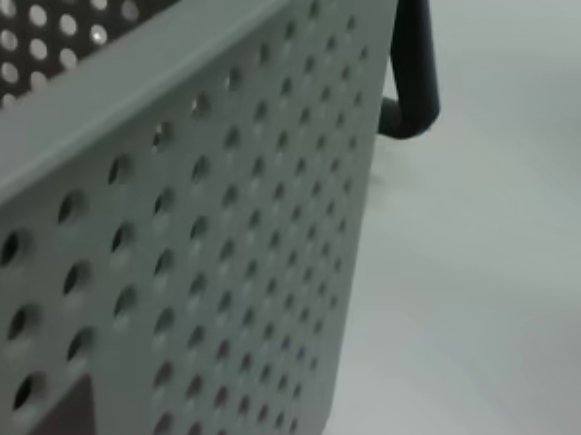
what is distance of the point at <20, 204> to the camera 128 millimetres
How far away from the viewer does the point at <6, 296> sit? 131 millimetres
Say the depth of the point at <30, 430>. 143 millimetres
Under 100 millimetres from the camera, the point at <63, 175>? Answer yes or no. No
